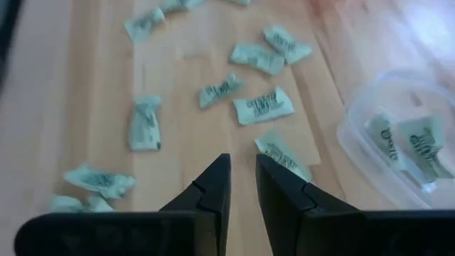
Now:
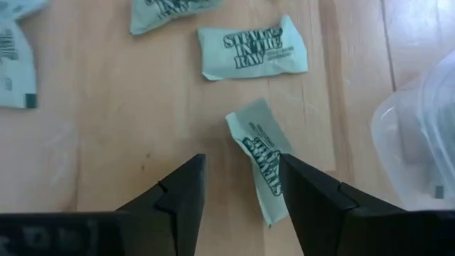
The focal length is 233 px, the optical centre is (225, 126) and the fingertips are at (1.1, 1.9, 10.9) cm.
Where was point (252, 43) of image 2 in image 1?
[261, 103]
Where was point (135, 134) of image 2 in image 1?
[208, 156]
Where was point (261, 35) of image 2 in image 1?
[265, 98]
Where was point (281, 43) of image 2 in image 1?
[276, 100]
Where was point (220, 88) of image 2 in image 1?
[249, 128]
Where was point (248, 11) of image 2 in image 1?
[256, 88]
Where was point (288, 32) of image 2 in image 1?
[279, 94]
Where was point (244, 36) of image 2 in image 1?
[256, 100]
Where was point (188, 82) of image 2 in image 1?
[231, 127]
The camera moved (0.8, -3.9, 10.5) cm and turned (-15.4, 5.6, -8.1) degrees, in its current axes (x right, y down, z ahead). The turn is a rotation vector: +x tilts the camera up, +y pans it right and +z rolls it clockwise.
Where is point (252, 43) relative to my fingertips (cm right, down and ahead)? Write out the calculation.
Match in image 1: (261, 103)
Lens distortion: small
Without the rotation = (261, 103) rotated by (15.4, -5.6, 8.1) degrees = (247, 41)
Parallax in x = 247 - 252 = -5 px, too small to triangulate
Depth ≈ 12.3 cm
Right of the camera = (x - centre x) × depth / focal length = (252 - 225) × 12.3 / 233 = 1.4 cm
Down from the camera = (y - centre y) × depth / focal length = (43 - 126) × 12.3 / 233 = -4.4 cm
From the fingertips = (right, down, depth) - fingertips = (1.4, -4.4, 12.3) - (1.1, 1.9, 10.9) = (0.3, -6.3, 1.4) cm
Would the fingertips close on that exact spot? no
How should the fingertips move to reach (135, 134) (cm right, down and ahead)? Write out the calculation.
Match in image 1: (208, 156)
Lens distortion: small
Without the rotation = (208, 156) rotated by (15.4, -5.6, 8.1) degrees = (185, 89)
Parallax in x = 185 - 135 = 50 px
Pixels from centre = 185 - 225 = -40 px
Depth = (focal length × move right - pixels from centre × move ahead) / parallax = (233 × 0.8 - (-40) × 10.5) / 50 = (186.4 - (-420)) / 50 = 606.4 / 50 = 12.1 cm
Right of the camera = (x - centre x) × depth / focal length = (135 - 225) × 12.1 / 233 = -4.7 cm
Down from the camera = (y - centre y) × depth / focal length = (134 - 126) × 12.1 / 233 = 0.4 cm
From the fingertips = (right, down, depth) - fingertips = (-4.7, 0.4, 12.1) - (1.1, 1.9, 10.9) = (-5.8, -1.5, 1.2) cm
Would the fingertips close on that exact spot? no
